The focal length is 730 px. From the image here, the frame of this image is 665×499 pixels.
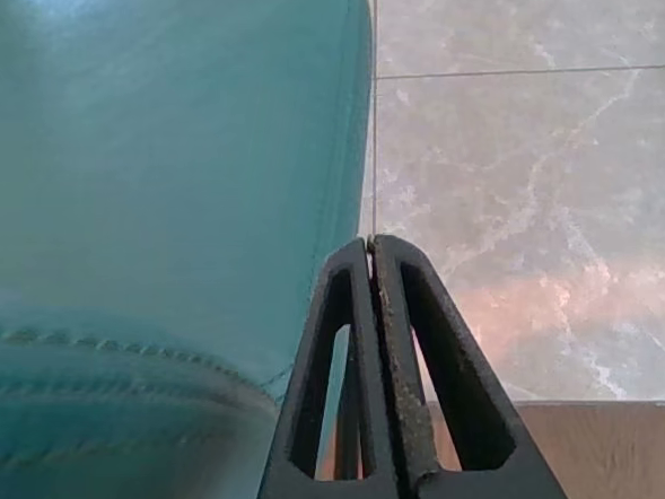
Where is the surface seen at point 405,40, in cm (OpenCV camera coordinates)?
(13.4, -38.0, 135.4)

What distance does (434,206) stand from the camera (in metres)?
1.091

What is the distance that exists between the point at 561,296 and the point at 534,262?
6.5cm

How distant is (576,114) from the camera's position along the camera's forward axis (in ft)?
3.892

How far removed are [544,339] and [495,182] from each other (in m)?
0.281

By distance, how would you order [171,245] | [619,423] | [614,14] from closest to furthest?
1. [171,245]
2. [619,423]
3. [614,14]

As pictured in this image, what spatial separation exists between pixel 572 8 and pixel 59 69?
1230 millimetres

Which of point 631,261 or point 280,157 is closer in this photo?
point 280,157

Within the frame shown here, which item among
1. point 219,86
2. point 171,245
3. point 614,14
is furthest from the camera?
point 614,14

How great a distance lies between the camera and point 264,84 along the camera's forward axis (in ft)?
1.004

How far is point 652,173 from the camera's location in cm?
109.2

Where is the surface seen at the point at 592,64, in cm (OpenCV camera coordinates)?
(44.3, -31.2, 126.2)

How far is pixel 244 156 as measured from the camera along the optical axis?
0.280m

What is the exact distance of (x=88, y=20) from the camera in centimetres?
35.3

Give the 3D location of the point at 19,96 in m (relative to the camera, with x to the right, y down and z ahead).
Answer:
(-0.139, -0.068, 0.324)

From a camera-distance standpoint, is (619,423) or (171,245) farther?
(619,423)

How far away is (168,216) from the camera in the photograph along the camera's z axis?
0.263 meters

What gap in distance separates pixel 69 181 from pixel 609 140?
40.28 inches

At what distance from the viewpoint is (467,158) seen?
1146mm

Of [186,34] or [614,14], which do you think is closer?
[186,34]

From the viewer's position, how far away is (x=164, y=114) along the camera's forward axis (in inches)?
11.86

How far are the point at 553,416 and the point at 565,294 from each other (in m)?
0.181

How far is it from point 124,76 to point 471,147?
90.2cm
